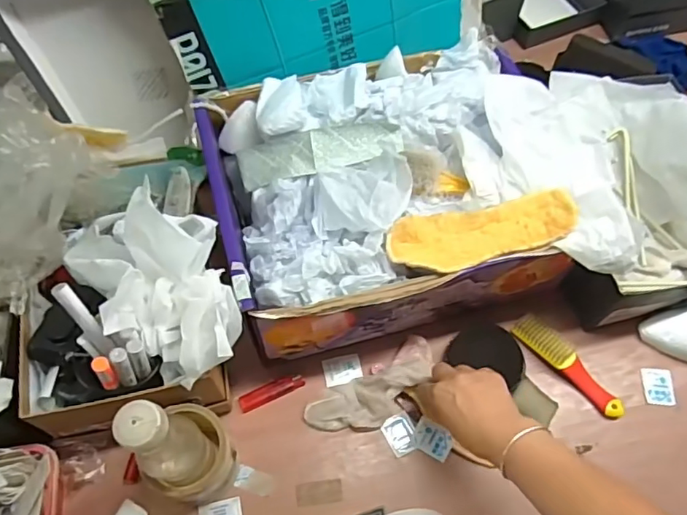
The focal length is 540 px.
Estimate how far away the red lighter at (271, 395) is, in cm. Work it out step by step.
Opposite edges: (238, 407), (303, 377)
Actual size ≈ 8.4 cm
Apparent size = sqrt((303 - 238)^2 + (407 - 377)^2) = 72 px
Distance from the camera = focal length * actual size / apparent size = 540 * 8.4 / 72 = 63.0 cm
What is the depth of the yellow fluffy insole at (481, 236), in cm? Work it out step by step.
Opposite edges: (386, 253), (578, 217)
Actual size ≈ 20.6 cm
Apparent size = sqrt((578 - 386)^2 + (253 - 217)^2) = 195 px
Distance from the camera = focal length * actual size / apparent size = 540 * 20.6 / 195 = 57.0 cm
